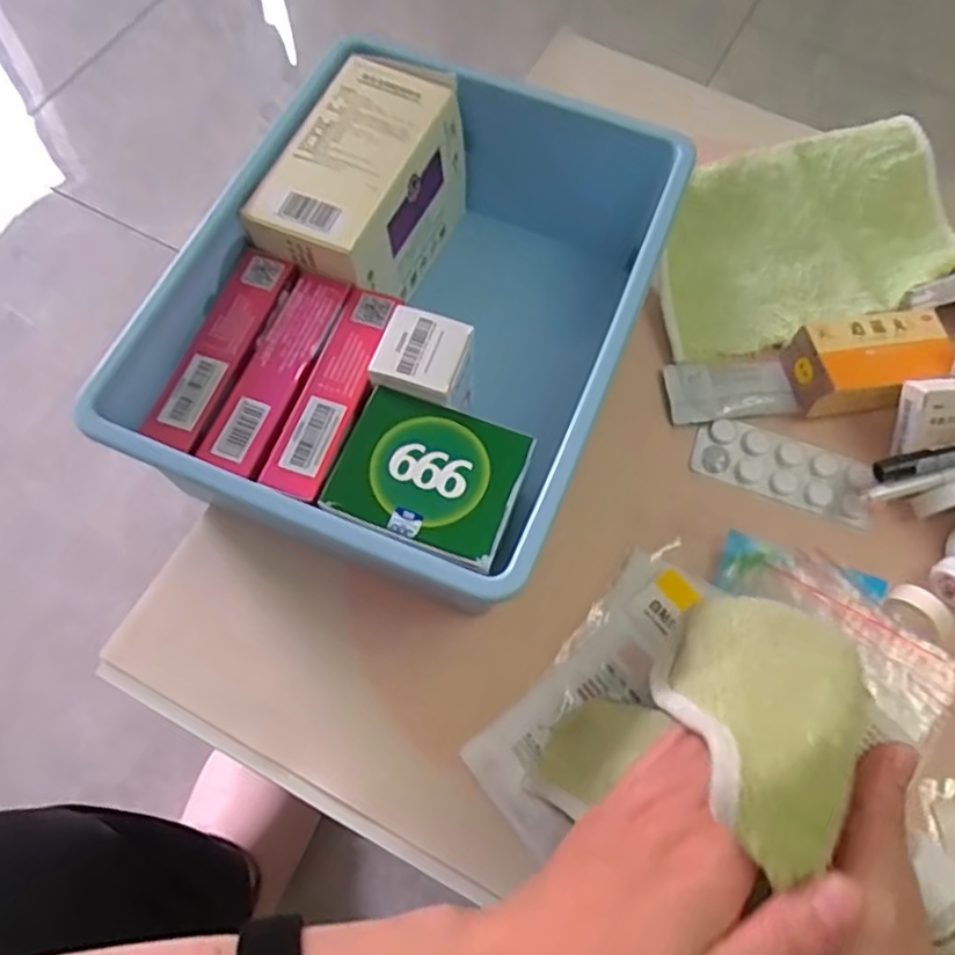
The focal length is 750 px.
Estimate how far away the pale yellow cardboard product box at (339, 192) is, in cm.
47.3
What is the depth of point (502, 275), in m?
0.391
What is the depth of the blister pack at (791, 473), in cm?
47.8
